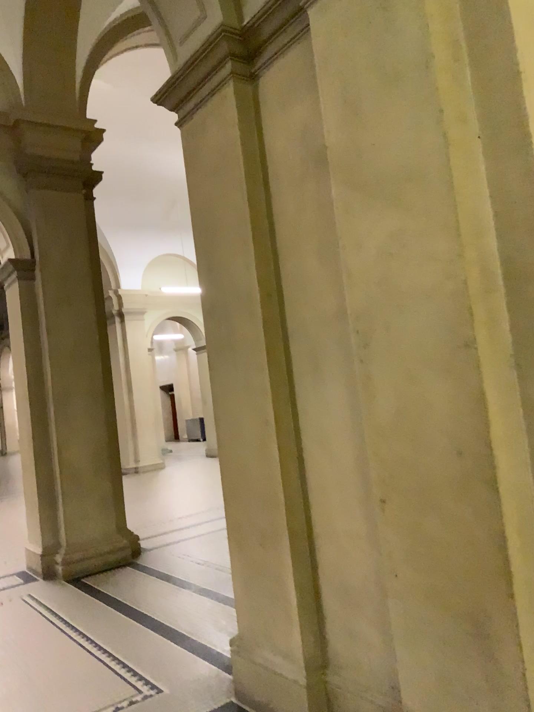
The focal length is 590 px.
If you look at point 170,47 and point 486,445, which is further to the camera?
point 170,47

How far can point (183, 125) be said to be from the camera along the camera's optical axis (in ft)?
10.6

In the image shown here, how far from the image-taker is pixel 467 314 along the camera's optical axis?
6.22 feet

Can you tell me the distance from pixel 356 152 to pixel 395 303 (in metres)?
0.59

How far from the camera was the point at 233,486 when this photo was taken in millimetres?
2965

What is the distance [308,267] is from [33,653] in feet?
10.1

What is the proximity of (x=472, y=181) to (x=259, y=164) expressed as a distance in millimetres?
1139

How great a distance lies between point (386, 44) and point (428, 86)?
249 millimetres

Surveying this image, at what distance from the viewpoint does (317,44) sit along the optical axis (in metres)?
2.34

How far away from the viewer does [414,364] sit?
2033mm

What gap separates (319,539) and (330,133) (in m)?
1.71

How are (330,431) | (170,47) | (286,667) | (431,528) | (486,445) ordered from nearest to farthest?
(486,445) → (431,528) → (330,431) → (286,667) → (170,47)

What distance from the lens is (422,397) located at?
79.2 inches

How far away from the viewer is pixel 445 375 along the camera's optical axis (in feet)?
6.35

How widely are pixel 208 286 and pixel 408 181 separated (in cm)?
132

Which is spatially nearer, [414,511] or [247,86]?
[414,511]

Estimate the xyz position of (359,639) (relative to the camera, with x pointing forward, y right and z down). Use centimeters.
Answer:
(244, 38, 120)

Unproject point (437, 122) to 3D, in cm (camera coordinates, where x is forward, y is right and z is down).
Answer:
(193, 56, -74)

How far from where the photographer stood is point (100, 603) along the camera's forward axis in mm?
4602

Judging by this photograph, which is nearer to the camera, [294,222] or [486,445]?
[486,445]

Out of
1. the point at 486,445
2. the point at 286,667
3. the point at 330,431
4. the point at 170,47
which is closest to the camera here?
the point at 486,445

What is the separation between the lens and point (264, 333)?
276cm

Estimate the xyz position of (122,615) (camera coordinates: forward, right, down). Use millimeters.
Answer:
(4309, -1046, 1943)
